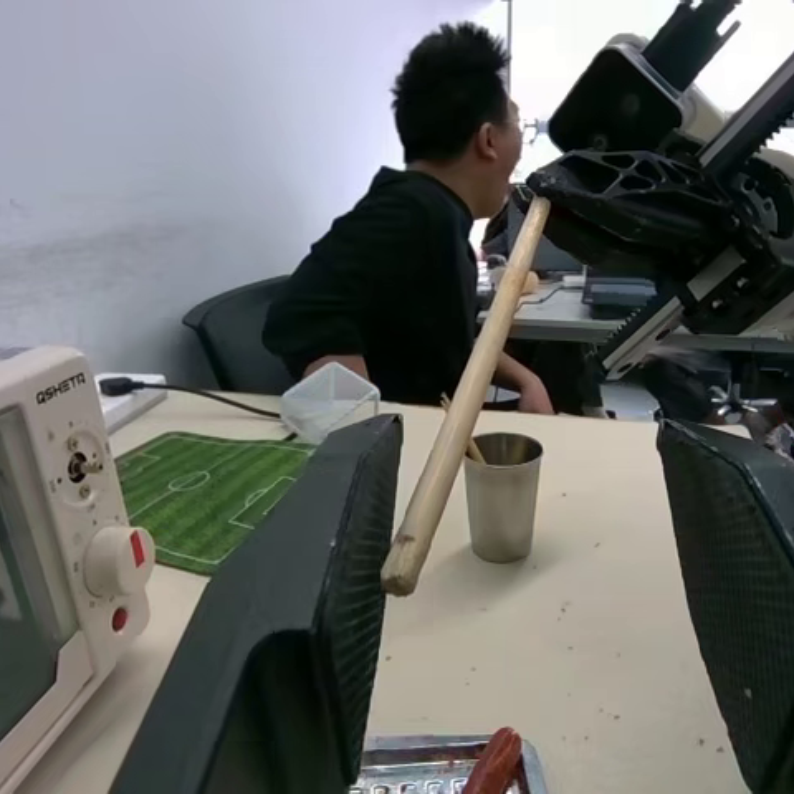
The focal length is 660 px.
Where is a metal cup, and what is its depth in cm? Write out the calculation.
Location: (503, 487)
Edge pixels: (503, 434), (503, 561)
Span in pixels = 561 - 434 = 127 px
Real span ≈ 9.9 cm
Depth = focal length × real span / span in pixels = 660 × 9.9 / 127 = 51.4 cm
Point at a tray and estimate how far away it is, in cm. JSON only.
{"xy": [399, 765], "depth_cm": 32.0}
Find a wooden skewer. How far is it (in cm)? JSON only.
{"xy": [411, 546], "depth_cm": 8.4}
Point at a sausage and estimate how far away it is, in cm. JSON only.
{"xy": [503, 753], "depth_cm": 31.6}
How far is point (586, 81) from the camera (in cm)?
24.8
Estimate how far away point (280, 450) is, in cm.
69.3
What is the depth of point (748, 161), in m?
0.217
